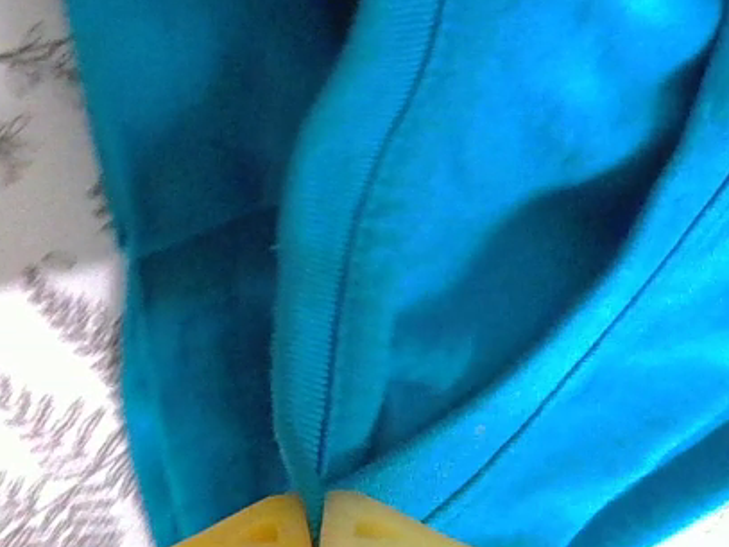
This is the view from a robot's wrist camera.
farther target (point (x=25, y=528), point (x=531, y=264))	point (x=531, y=264)
farther target (point (x=120, y=467), point (x=611, y=481))	point (x=611, y=481)
farther target (point (x=584, y=449), point (x=176, y=273))	point (x=584, y=449)
camera range to point (x=106, y=214) (centimeters)	12.2
est. distance point (x=176, y=273) to point (x=584, y=449) (centimeters)	12.1
distance between point (x=120, y=467) and point (x=611, y=481) (centimeters)	13.4
